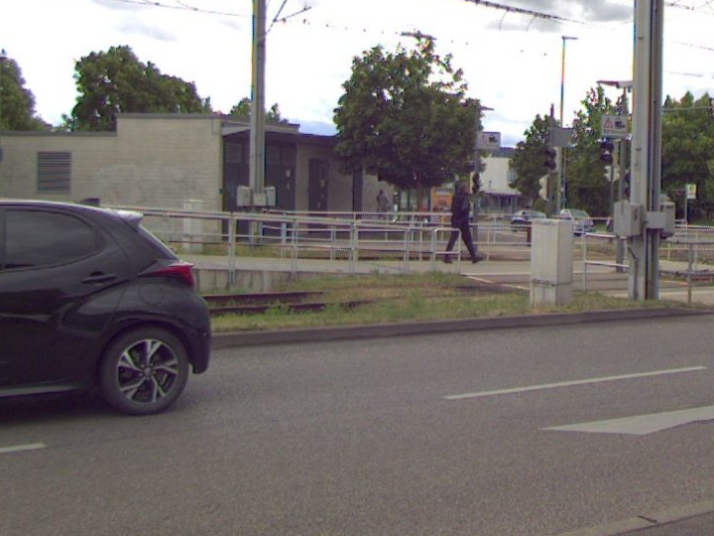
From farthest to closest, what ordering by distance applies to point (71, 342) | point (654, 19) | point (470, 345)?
point (654, 19) > point (470, 345) > point (71, 342)

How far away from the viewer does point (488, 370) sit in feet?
28.4

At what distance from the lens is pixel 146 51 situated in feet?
183

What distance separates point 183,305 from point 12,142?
28.7 m

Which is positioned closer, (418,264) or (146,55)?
(418,264)

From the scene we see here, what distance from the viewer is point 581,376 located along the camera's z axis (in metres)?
8.29

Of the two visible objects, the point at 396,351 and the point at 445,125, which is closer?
the point at 396,351

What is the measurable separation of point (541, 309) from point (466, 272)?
20.8ft

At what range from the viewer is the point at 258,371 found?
27.8ft

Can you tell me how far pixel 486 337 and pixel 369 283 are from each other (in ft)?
20.4

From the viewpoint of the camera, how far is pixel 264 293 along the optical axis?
1645cm

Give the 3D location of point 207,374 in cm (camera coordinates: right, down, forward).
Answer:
(-120, 82, 817)

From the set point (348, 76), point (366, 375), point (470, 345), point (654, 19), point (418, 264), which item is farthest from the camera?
point (348, 76)

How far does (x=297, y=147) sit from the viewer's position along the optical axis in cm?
3645

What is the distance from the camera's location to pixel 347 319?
441 inches

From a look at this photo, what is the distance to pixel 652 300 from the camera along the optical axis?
13.4 m

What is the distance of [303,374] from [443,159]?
28.9m

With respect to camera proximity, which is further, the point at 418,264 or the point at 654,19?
the point at 418,264

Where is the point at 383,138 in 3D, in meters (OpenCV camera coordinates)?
(1.00, -4.56, 35.63)

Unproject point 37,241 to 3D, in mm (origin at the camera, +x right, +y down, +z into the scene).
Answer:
(-2277, -190, 7303)

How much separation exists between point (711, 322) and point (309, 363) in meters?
5.77

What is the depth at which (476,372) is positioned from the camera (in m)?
8.47

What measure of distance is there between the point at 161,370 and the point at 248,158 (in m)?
19.5
